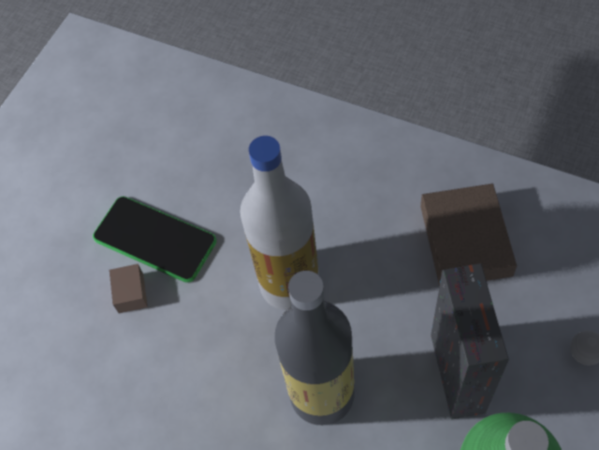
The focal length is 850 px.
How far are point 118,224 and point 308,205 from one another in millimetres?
330

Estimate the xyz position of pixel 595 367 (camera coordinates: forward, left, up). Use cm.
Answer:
(98.6, -34.4, -16.6)

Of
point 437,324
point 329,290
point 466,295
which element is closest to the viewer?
point 466,295

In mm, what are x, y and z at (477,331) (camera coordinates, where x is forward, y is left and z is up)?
(824, -173, -103)

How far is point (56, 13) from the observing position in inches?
97.89

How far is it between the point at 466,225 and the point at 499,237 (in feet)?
0.138

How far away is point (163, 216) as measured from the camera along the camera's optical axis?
1.114 metres

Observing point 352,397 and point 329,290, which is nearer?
point 352,397

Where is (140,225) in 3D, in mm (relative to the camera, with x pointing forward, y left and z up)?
(1110, 207, -1)

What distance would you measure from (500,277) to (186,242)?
39.7cm

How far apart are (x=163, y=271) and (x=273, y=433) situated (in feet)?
0.825

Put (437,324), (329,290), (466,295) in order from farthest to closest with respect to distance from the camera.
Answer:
(329,290) > (437,324) > (466,295)

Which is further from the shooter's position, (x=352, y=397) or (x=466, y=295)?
(x=352, y=397)

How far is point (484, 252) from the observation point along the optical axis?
103.0 centimetres

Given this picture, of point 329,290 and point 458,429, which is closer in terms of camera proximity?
point 458,429

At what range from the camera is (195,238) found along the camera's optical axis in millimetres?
1095

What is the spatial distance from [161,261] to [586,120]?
1464 mm

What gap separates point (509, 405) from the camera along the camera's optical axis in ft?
3.189

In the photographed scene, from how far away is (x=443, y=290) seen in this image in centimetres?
87.5

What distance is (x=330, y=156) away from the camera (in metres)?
1.150

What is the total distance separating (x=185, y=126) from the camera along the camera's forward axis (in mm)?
1191

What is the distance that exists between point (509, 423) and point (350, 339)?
184 millimetres

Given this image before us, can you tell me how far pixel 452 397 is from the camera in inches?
36.72
